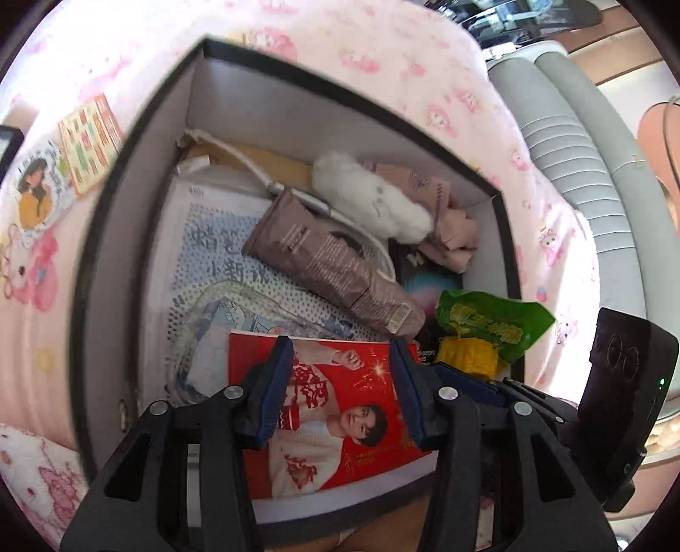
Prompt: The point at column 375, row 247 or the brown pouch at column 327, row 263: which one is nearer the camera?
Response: brown pouch at column 327, row 263

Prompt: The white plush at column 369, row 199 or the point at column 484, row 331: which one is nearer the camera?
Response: white plush at column 369, row 199

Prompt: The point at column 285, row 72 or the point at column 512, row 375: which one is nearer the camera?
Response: point at column 285, row 72

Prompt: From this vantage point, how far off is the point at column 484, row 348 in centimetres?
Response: 20.0

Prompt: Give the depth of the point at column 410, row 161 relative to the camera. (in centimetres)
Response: 20.8

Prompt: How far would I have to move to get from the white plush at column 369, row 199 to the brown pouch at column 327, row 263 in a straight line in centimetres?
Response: 5.8

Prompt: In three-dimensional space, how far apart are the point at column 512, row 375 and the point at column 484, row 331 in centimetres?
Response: 5.7

